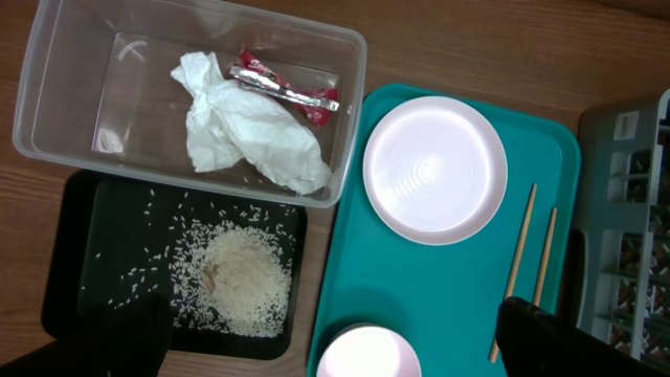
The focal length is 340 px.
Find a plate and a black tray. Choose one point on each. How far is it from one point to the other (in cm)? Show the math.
Plate: pixel (433, 158), depth: about 44.4 cm
Black tray: pixel (73, 304), depth: about 39.7 cm
Gap in the image plane: about 47.1 cm
Depth gap = 44.4 - 39.7 = 4.7 cm
Straight-line distance = sqrt(gap in the image plane^2 + depth gap^2) = sqrt(47.1^2 + 4.7^2) = 47.3 cm
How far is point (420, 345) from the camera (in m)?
0.437
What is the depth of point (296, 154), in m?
0.403
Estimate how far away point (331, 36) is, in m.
0.352
